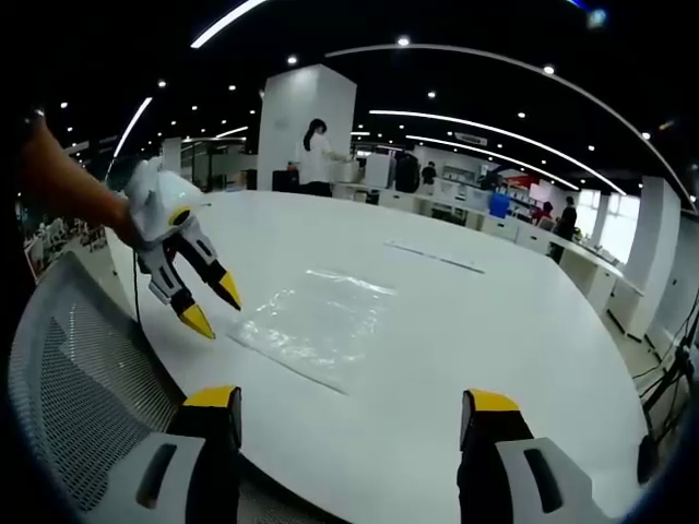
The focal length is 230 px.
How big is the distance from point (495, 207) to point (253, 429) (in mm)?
2736

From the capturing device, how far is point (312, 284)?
0.41 meters

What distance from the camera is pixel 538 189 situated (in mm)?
3671

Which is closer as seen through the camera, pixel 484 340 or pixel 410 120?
pixel 484 340

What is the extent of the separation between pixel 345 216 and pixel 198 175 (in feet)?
17.87

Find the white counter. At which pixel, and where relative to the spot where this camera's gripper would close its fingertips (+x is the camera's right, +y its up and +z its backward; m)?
(513, 328), offset (0.282, -0.032, -0.204)

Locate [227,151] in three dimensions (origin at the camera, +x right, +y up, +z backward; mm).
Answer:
(-2853, 2994, -4253)

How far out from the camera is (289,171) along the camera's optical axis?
2674mm

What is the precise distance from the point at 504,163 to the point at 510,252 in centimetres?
536.1

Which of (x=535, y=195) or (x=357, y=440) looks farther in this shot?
(x=535, y=195)

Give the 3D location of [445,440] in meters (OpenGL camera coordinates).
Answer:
(0.089, -0.152, -0.165)

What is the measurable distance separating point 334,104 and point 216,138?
3418 mm

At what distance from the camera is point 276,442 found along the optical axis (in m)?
0.15

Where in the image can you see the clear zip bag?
[318,324]

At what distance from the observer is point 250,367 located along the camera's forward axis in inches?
8.93

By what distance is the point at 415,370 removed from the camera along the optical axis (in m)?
0.25

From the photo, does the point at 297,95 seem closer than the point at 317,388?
No

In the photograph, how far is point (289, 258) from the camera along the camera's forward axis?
501 millimetres

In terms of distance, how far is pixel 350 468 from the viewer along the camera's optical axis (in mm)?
141
